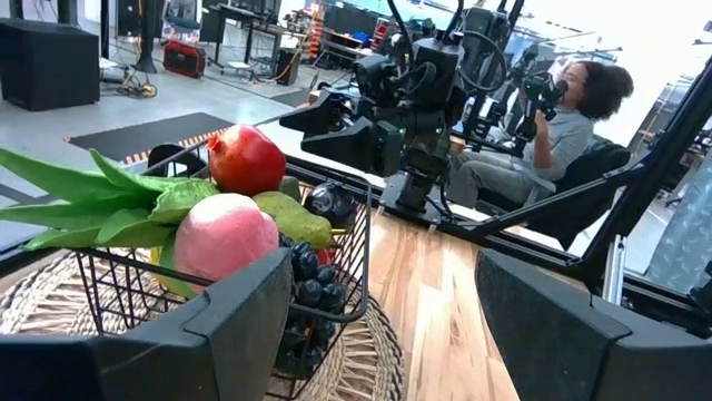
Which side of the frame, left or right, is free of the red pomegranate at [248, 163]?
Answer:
Right.
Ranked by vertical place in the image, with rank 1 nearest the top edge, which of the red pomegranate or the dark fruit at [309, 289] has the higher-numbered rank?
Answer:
The dark fruit.
